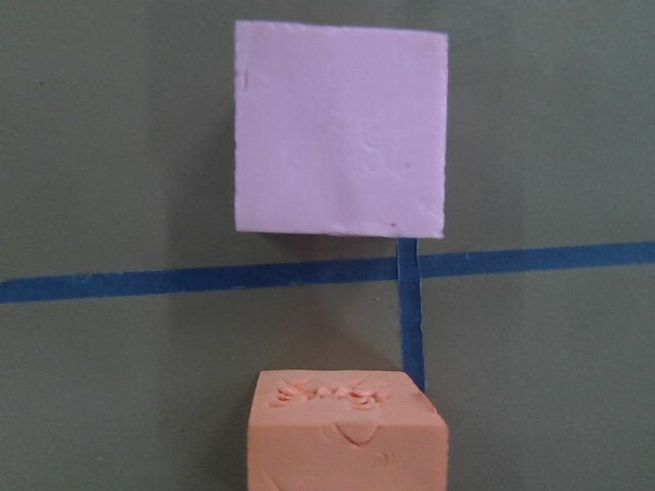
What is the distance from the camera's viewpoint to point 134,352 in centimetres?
19.4

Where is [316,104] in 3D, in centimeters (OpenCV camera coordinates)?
(-0.3, -4.2, 13.9)

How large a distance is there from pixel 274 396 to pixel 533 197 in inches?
5.37

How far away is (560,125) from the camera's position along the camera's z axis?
0.206 metres

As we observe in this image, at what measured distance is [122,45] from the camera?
0.620ft

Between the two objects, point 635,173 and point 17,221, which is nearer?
point 17,221

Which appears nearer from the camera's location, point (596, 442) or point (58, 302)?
point (58, 302)

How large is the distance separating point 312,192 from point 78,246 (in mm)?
110

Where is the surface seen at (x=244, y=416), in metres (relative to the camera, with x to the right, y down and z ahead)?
(-0.035, 0.071, 0.199)

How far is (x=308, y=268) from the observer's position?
199mm

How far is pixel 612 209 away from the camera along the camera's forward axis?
8.24 inches

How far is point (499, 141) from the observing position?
0.669 ft

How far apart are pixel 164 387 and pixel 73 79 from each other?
129 mm

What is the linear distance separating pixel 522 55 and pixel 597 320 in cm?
12.0

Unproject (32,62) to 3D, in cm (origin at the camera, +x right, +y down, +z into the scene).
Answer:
(-11.6, -7.3, 18.6)

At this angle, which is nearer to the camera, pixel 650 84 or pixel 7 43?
pixel 7 43

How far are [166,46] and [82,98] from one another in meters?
0.039

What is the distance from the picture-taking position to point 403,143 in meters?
0.141

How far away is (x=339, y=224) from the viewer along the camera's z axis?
14.1cm

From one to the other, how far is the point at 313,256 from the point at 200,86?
0.083m

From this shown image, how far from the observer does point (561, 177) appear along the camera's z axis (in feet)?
0.678
